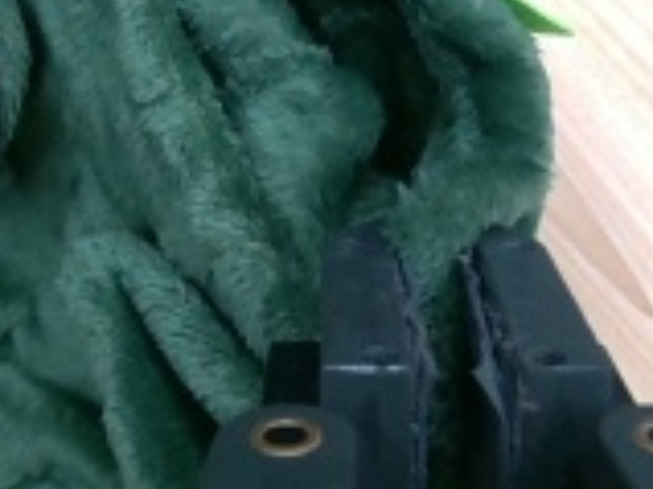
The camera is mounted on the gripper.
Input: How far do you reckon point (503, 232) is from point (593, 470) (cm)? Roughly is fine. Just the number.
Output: 4
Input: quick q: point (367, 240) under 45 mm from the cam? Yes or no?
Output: no
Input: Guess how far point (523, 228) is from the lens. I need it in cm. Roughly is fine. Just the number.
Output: 10
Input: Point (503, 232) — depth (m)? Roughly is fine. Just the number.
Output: 0.10
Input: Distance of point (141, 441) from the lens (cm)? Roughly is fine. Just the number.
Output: 10
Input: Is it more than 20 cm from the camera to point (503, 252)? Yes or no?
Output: no
